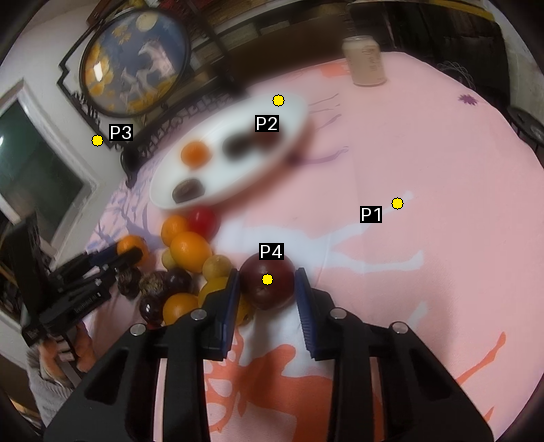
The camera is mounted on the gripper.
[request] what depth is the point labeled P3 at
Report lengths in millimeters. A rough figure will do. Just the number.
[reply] 956
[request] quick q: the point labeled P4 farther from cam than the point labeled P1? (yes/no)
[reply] No.
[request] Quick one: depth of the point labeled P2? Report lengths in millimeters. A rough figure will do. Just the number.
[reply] 291
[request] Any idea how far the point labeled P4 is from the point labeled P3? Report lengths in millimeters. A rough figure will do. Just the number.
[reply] 1526
